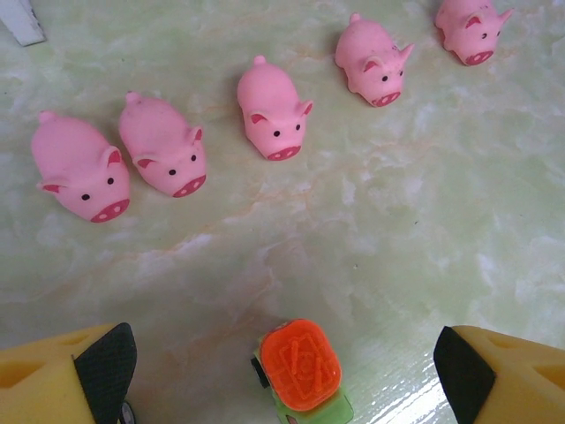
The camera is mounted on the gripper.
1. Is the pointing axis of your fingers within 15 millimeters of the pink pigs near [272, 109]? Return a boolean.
false
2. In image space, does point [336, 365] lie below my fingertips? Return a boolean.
True.
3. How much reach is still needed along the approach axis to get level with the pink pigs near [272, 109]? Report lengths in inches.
3.8 inches in the pointing direction.
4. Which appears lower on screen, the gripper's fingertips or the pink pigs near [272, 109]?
In the camera image, the gripper's fingertips appear lower than the pink pigs near [272, 109].
